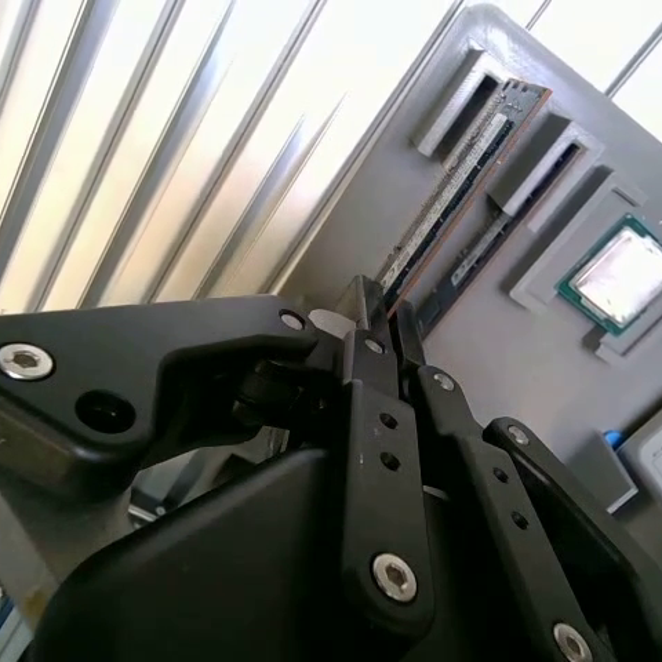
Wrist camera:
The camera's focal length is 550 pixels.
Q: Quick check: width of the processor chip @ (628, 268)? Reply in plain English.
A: Something like 37 millimeters.
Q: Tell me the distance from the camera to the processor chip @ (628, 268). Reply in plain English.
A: Looks like 206 millimeters.
